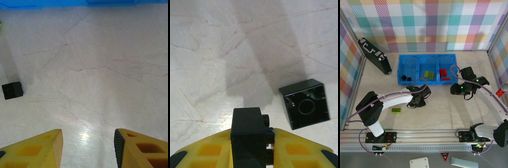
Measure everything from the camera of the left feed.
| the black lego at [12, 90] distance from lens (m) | 0.277 |
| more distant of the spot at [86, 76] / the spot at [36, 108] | spot at [36, 108] |
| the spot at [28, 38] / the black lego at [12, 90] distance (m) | 0.109 |
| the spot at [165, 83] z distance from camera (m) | 0.208 |
